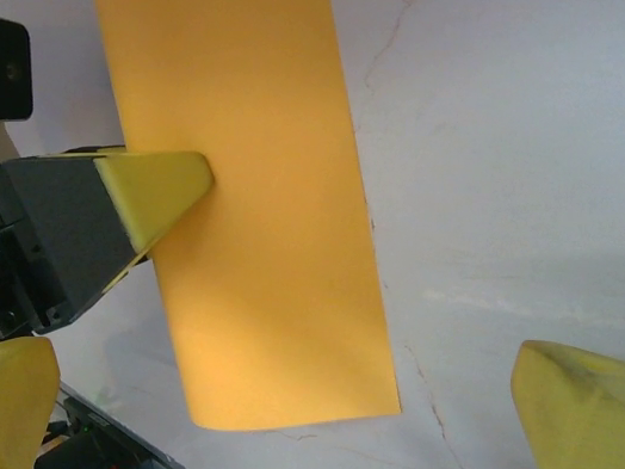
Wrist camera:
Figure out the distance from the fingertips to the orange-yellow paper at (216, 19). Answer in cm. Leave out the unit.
13

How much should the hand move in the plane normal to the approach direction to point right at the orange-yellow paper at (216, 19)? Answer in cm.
3 left, 5 up

